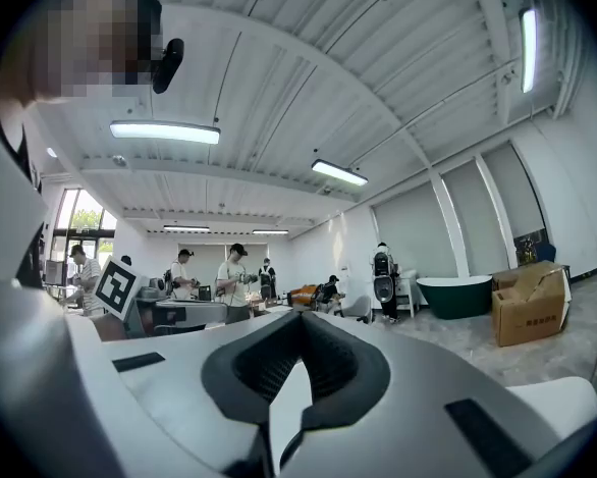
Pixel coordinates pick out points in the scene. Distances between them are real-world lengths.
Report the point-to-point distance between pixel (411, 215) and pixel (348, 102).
2.62 m
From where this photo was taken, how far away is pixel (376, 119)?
1.57 m
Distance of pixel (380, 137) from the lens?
1.88 m
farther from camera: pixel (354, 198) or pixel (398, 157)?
Pixel (354, 198)
